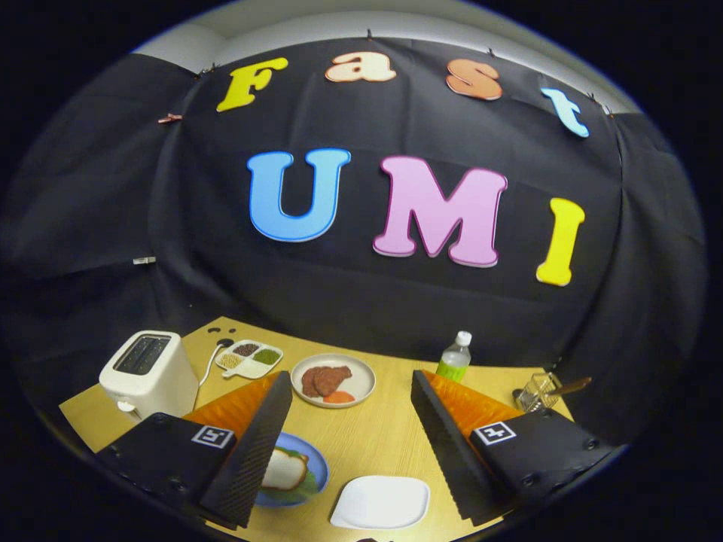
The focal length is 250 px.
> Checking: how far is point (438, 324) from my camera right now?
66.0 centimetres
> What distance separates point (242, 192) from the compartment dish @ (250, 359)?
57.6 centimetres
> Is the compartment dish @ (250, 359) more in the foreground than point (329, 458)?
no
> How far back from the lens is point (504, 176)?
53.5 centimetres
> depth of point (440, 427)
8.6 centimetres
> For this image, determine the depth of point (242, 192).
68.8 centimetres
